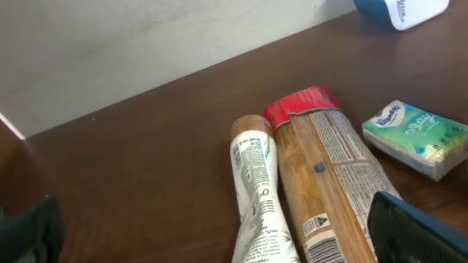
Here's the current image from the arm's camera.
* **L/R of the cream tube seen at column 265, row 250 w.r.t. gripper:** right
* **finger-to-teal packet seen at column 420, row 137 gap (cm):** 23
* **the cream tube seen at column 265, row 250 forward offset from fingertips along the approach axis (cm):** 8
